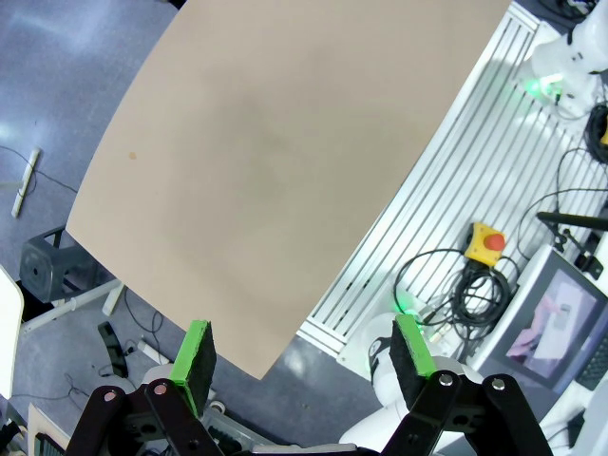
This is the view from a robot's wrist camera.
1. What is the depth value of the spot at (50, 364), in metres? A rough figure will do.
1.87
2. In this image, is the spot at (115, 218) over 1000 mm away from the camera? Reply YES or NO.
NO
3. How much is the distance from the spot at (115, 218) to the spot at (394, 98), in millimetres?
636
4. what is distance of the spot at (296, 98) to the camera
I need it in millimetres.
616
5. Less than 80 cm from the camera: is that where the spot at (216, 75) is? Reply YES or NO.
YES
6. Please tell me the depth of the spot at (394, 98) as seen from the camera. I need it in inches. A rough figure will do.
23
